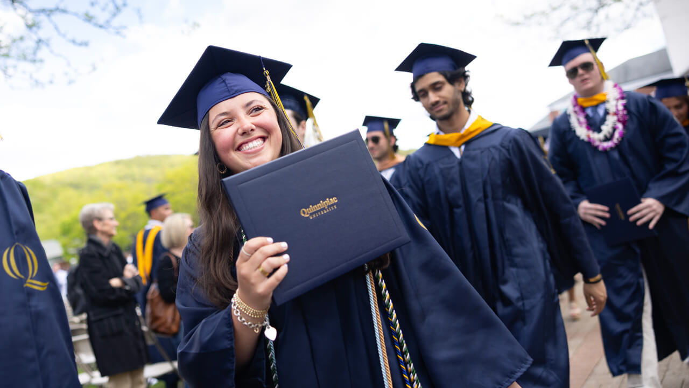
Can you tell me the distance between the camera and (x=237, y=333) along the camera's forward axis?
138 centimetres

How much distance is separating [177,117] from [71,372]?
0.97 metres

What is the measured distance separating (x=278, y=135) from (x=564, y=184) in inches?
125

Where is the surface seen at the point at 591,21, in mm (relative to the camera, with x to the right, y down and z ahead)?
(4686, -3268, 9234)

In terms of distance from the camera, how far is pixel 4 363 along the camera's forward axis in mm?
1383

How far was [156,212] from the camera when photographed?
22.6 feet

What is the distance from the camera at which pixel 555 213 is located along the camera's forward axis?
9.58 feet

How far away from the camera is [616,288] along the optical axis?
12.1 ft

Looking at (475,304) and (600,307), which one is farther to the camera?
(600,307)

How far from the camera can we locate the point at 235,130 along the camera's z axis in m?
1.63

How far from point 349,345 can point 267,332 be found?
28cm

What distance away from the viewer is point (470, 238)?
296 centimetres

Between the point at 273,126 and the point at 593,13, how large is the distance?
9.54 metres

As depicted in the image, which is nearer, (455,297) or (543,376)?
(455,297)

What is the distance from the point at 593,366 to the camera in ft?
13.8

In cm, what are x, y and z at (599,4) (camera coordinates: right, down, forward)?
(475, -354, 909)

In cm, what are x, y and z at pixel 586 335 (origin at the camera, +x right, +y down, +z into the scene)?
(256, 149, 514)

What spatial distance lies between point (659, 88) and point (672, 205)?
3478mm

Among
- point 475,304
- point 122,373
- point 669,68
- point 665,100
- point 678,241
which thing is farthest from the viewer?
point 669,68

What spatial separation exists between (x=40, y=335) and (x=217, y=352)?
0.58 metres

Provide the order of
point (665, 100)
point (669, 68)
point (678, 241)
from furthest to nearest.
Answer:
point (669, 68) → point (665, 100) → point (678, 241)

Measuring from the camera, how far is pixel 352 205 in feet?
4.41

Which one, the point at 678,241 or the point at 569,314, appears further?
the point at 569,314
